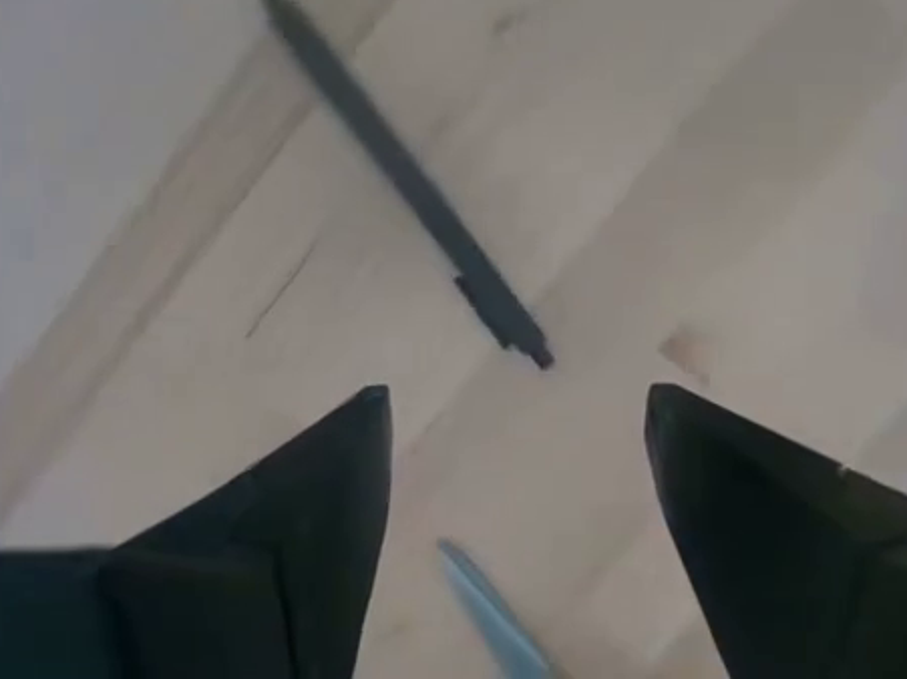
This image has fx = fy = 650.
> Measured only along the gripper's pointing direction, how far away from the fingertips is the thin black plastic pen at [407, 179]?
~11.3 cm
> Is the thin black plastic pen at [407, 179] found on the right side of the jaws from the camera's view?
no
